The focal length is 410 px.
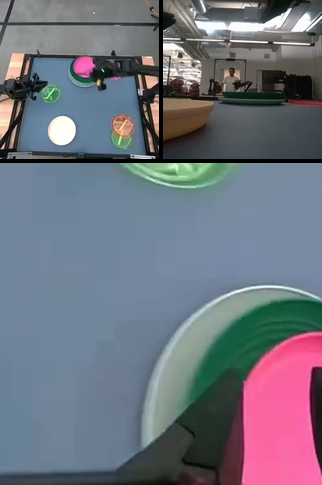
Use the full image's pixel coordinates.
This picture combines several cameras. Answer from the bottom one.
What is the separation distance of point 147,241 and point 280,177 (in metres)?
0.181

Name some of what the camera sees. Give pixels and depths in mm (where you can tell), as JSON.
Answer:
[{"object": "pale plate", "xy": [163, 382], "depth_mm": 352}, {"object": "pink plate", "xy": [307, 446]}]

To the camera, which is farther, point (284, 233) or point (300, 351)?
point (284, 233)

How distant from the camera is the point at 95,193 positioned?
14.97 inches

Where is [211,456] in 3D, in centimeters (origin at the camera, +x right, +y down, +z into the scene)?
(0.8, 2.0, 6.2)

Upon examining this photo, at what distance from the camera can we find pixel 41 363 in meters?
0.337

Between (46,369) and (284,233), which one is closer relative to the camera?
(46,369)

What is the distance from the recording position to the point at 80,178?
0.379 meters

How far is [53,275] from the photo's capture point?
1.160ft

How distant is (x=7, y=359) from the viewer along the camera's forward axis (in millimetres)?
331

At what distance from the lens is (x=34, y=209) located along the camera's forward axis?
362 millimetres

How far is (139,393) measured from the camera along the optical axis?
0.352 m

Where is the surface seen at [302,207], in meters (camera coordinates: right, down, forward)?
(0.159, -0.132, 0.448)

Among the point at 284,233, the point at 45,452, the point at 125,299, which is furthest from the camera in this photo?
the point at 284,233

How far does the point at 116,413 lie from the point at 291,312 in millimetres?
182

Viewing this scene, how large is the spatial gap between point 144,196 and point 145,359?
15.2cm

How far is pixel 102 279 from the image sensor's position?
0.364 meters

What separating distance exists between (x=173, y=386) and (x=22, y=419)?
117mm
